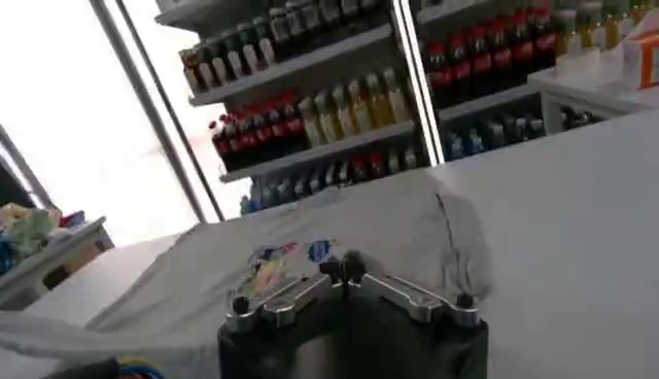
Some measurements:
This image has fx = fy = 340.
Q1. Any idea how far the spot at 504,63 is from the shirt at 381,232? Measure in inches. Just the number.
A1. 41.3

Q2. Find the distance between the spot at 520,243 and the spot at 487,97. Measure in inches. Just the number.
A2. 40.1

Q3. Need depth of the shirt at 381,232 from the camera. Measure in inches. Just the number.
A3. 19.0

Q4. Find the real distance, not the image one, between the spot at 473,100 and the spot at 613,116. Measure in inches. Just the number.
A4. 22.0

